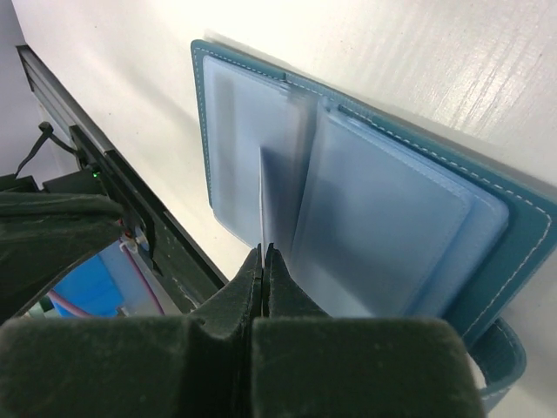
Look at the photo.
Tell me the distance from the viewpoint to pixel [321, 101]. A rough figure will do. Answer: Approx. 12 cm
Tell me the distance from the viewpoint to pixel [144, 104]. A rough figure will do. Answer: Approx. 25 cm
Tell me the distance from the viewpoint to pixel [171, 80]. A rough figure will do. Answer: Approx. 21 cm
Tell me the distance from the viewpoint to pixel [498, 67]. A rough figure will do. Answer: Approx. 8 cm
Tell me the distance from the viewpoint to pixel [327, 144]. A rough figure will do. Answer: Approx. 12 cm
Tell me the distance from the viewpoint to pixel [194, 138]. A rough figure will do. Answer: Approx. 21 cm
